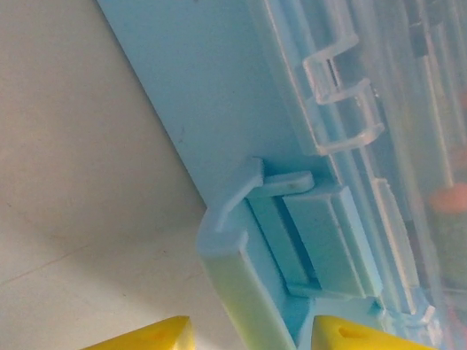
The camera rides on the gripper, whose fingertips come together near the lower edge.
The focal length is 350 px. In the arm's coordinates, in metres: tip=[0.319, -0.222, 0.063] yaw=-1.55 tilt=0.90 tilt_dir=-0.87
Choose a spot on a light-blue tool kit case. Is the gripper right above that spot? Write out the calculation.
Light-blue tool kit case: at (346, 128)
Spot straight below the gripper: (252, 333)
Gap right in the image: about 0.000 m
Gap up in the image: about 0.049 m
Image right, in the arm's axes = (cos(yaw), sin(yaw)) = (cos(-1.55), sin(-1.55)) = (0.021, -1.000)
Image up, in the arm's axes = (-sin(yaw), cos(yaw)) = (1.000, 0.021)
Move = gap right * image right + gap up * image up = 0.000 * (0.021, -1.000) + 0.049 * (1.000, 0.021) = (0.049, 0.001) m
New position = tip + move = (0.319, -0.222) + (0.049, 0.001) = (0.368, -0.221) m
Distance to move = sqrt(0.049^2 + 0.001^2) = 0.049 m
Lined up (within 0.02 m)? 0.049 >= 0.02, so no
